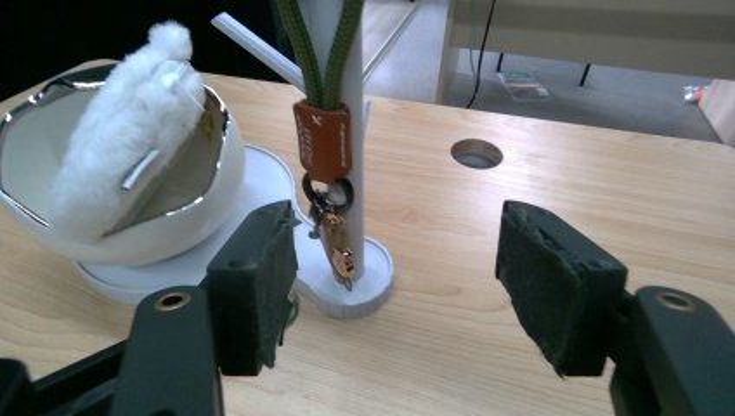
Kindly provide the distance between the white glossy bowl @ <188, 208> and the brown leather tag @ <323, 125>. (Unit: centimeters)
10.7
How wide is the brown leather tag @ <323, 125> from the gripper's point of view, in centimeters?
2.2
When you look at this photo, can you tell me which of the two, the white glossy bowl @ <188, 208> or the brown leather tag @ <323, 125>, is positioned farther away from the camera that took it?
white glossy bowl
